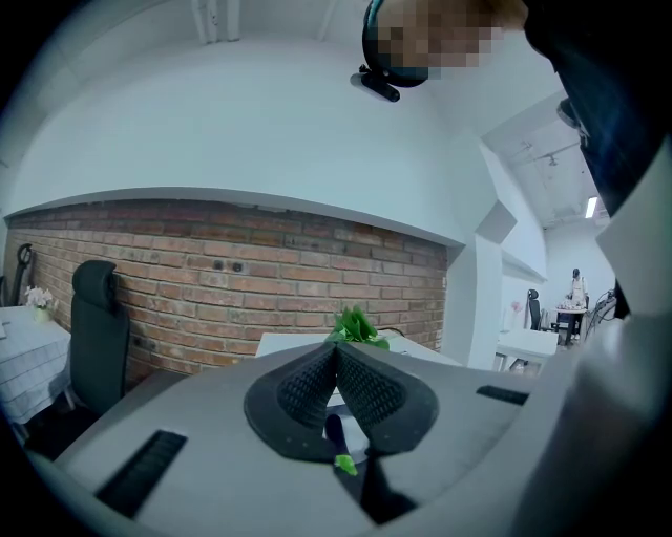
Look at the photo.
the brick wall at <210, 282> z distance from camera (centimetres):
46.6
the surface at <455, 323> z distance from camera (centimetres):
72.1
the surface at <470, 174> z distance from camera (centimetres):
65.0
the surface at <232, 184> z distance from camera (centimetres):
38.8
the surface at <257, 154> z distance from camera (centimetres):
41.4
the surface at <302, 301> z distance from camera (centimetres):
56.6
